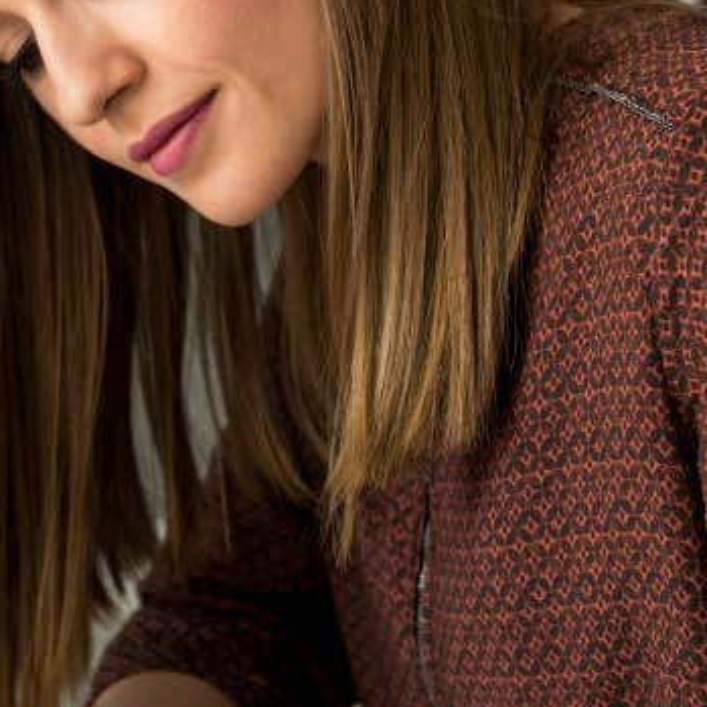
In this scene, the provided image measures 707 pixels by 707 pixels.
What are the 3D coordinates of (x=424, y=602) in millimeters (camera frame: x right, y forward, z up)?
(37, 1239, -129)

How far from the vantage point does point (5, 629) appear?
132cm

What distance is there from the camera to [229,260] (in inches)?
55.8

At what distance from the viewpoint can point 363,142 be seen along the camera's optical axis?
1.13 m

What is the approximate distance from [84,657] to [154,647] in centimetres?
4

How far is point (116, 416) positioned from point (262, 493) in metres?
0.10

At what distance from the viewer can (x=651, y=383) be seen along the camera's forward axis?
101cm

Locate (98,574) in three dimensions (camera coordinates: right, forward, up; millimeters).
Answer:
(-147, 1374, -127)

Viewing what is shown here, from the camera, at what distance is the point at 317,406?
1.37 m

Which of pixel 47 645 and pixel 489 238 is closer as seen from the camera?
pixel 489 238

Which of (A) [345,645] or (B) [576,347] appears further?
(A) [345,645]

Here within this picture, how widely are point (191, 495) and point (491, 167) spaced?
1.26ft

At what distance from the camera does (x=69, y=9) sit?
1.12 meters

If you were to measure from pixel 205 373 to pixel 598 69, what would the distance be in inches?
15.7

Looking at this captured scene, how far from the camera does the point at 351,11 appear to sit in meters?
1.13

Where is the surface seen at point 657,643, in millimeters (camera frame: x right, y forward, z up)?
(134, 1060, -128)

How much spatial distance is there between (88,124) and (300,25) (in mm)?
113

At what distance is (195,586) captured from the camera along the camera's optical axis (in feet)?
4.62

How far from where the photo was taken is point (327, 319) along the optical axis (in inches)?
51.7

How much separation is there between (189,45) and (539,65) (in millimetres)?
164

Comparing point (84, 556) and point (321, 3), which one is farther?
point (84, 556)
